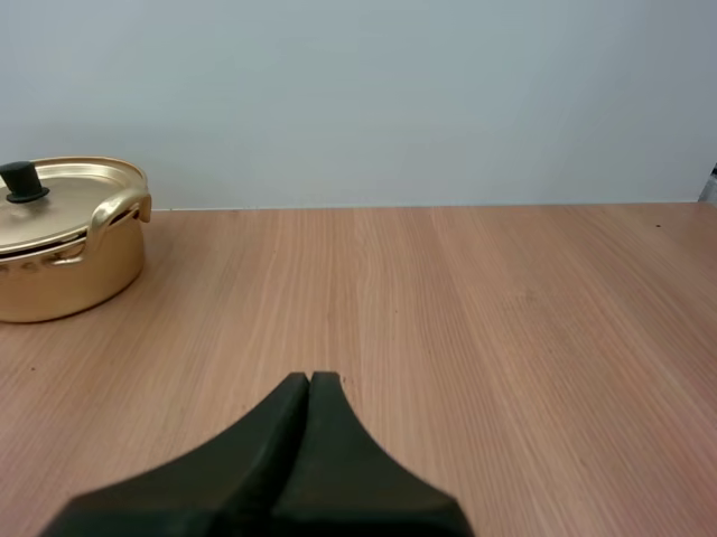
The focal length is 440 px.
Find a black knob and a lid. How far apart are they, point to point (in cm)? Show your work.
Black knob: at (20, 178), depth ≈ 31.7 cm
Lid: at (50, 196), depth ≈ 33.3 cm
Offset across the image ≈ 1.5 cm
Depth offset = 33.3 − 31.7 = 1.6 cm
Total distance = √(offset across the image² + depth offset²) = √(1.5² + 1.6²) = 2.2 cm
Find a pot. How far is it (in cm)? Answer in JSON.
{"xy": [73, 212], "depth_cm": 31.9}
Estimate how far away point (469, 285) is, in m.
0.37
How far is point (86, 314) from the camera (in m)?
0.34
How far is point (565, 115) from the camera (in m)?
0.44
